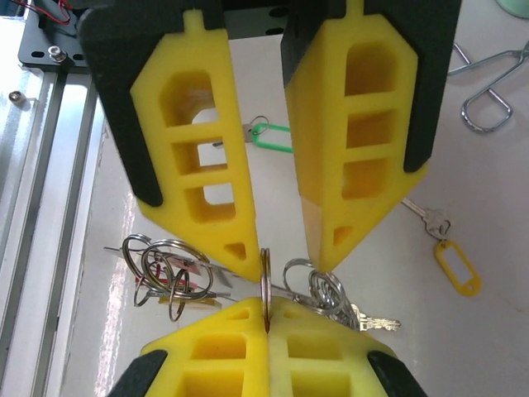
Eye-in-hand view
A speaker who always confuses left and right asks for 'the right one' of the yellow tag at (461, 273) and the key at (368, 322) in this picture. Which do they actually want, the key at (368, 322) or the yellow tag at (461, 273)?

The key.

Sliding the yellow tag at (461, 273) straight sideways in the image until it meets the key at (368, 322), which direction would it travel: left or right?

Left.

